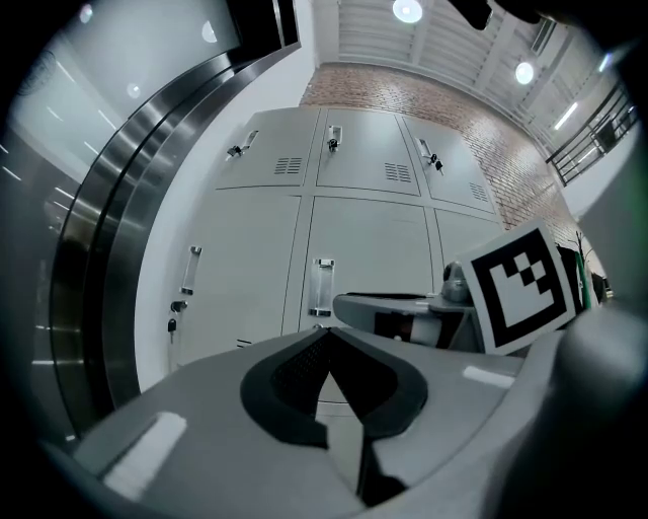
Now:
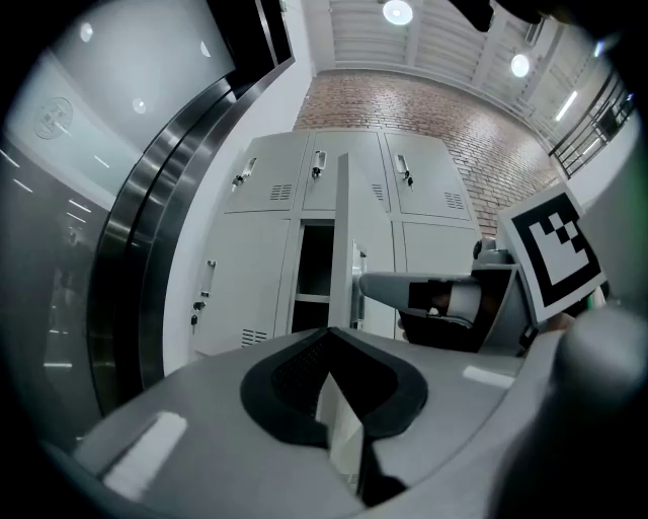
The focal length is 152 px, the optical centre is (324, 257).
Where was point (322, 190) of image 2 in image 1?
[338, 166]
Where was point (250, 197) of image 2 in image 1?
[249, 170]
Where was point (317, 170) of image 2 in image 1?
[334, 143]
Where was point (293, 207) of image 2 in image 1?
[304, 182]
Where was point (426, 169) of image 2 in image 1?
[449, 157]
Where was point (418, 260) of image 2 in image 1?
[453, 251]
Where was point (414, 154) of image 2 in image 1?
[435, 141]
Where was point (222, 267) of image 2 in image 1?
[210, 251]
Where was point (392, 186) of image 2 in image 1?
[418, 169]
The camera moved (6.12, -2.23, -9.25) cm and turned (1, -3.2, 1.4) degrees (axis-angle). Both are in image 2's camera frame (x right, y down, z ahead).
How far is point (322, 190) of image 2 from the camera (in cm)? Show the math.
Same point in image 1: (338, 166)
Lens distortion: too large to triangulate
Depth by eye ≈ 45.4 cm
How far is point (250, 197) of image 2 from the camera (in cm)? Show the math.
Same point in image 1: (249, 170)
Lens distortion: too large to triangulate
Depth by eye ≈ 47.5 cm
